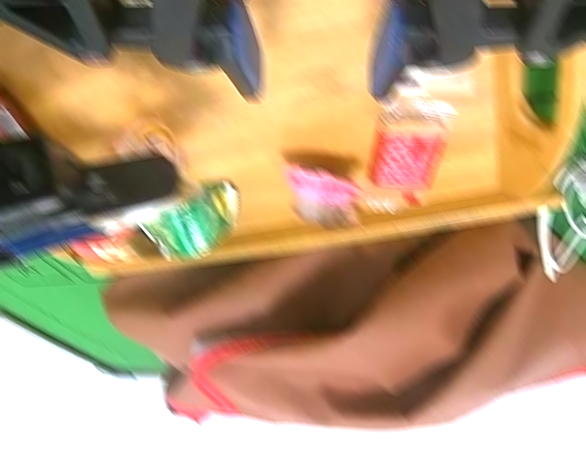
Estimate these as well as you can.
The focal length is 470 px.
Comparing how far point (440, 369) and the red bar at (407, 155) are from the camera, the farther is point (440, 369).
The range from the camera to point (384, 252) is 12.4 inches.
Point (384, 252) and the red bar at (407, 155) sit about 3.2 inches from each other.
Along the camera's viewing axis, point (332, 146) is 10.3 inches out.
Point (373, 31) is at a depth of 7.5 inches.
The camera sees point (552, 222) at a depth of 13.3 inches.
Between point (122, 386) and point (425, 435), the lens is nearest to point (425, 435).
